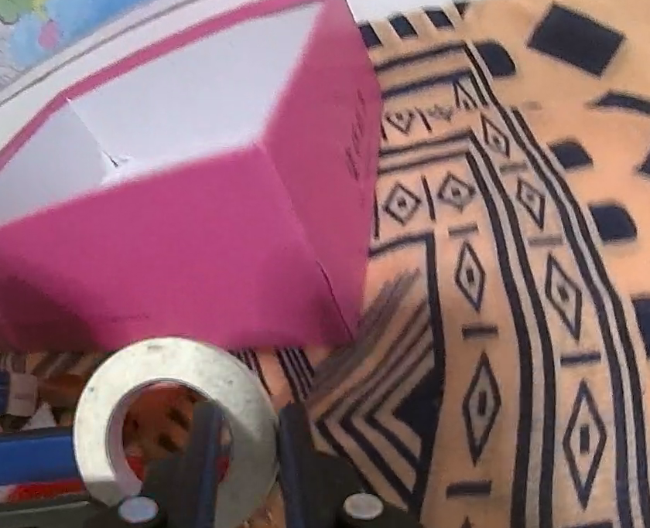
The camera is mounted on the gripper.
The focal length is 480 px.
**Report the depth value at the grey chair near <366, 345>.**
grey chair not visible

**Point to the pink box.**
<189, 247>

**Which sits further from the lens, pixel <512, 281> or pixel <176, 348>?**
pixel <512, 281>

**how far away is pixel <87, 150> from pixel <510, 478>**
roughly 46 cm

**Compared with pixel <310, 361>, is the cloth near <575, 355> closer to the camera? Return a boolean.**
true

